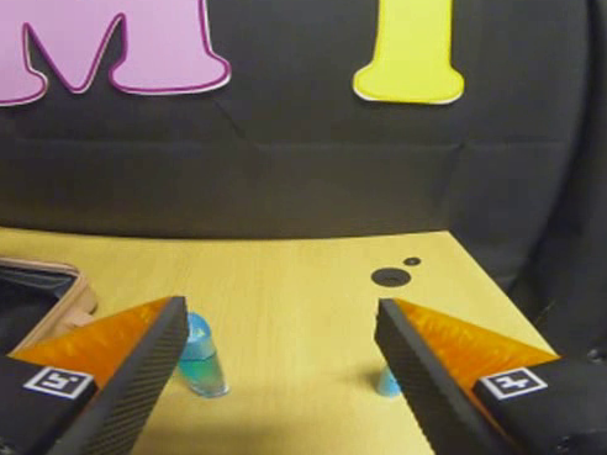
**I want to know how far the blue-green bottle at [199, 359] is from the camera. Give it in millimeters. No need to be exact. Answer in a sentence.**
From the viewpoint of this photo, the blue-green bottle at [199, 359] is 245 mm away.

**Does the gap between the lens and the table at [285, 284] exceed 900 mm?**
no

**What's the camera's distance to the surface at [386, 389] (millimeters)? No need to be exact. Answer in a sentence.**
In camera coordinates, the surface at [386, 389] has a depth of 308 mm.

